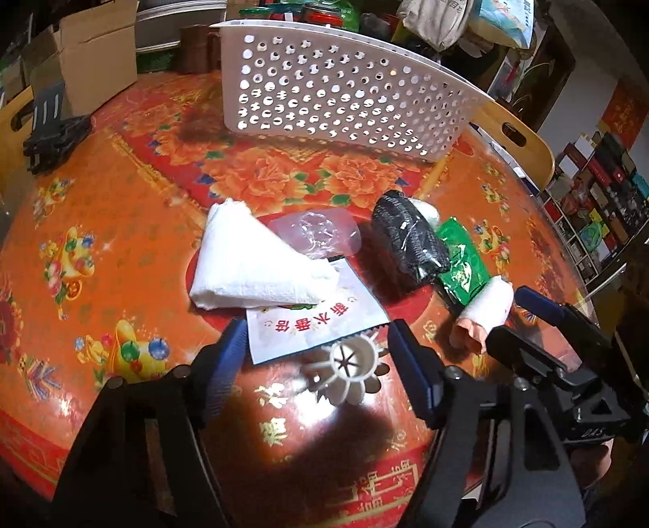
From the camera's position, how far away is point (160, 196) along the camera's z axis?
0.566ft

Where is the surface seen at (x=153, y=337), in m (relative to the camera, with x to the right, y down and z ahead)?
(-0.096, 0.048, 0.116)

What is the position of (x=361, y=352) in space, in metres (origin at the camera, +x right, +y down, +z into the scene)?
(0.019, 0.043, 0.105)

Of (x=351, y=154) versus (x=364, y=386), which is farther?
(x=351, y=154)

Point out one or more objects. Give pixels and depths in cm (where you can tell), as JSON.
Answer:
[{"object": "clear plastic bag", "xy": [321, 236]}, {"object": "white perforated basket", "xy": [345, 94], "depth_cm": 19.3}, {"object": "black clip stand", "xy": [53, 130]}, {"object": "round red flowered table", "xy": [122, 203], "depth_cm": 16.0}, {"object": "folded white cloth", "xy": [252, 268], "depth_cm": 12.2}, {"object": "white printed packet", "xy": [316, 321], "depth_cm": 11.1}]

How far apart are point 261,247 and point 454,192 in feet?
0.83

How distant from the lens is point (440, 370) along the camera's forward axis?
0.247 ft

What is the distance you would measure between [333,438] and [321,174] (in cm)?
21.2

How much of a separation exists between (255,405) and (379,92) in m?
0.26

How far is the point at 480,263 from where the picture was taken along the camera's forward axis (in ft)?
0.61

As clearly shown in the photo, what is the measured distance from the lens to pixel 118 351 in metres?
0.10

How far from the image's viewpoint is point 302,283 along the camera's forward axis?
4.67 inches

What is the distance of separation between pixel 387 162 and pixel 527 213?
0.29m

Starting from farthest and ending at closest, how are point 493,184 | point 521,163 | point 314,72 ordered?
1. point 521,163
2. point 493,184
3. point 314,72

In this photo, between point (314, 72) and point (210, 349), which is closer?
point (210, 349)

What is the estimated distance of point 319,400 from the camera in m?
0.12

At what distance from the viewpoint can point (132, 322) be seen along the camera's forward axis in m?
0.12

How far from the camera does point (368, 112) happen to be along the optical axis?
0.21m
